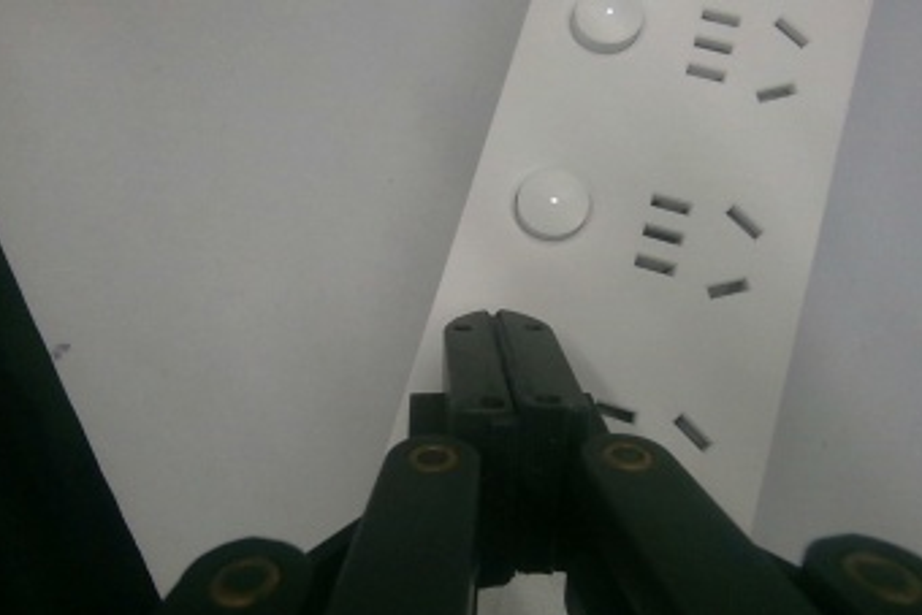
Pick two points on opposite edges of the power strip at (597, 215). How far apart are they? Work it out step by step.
Physical span ≈ 6.6 cm
Opposite edges: (472, 187), (808, 264)
Span in pixels = sqrt((808 - 472)^2 + (264 - 187)^2) = 345 px
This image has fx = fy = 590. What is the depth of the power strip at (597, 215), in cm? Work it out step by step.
Distance = focal length * physical span / span in pixels = 590 * 6.6 / 345 = 11.3 cm
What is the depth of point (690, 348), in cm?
11.1
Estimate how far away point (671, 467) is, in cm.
6.6
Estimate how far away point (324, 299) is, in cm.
14.8
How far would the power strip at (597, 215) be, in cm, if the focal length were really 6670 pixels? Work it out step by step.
Distance = focal length * physical span / span in pixels = 6670 * 6.6 / 345 = 127.6 cm
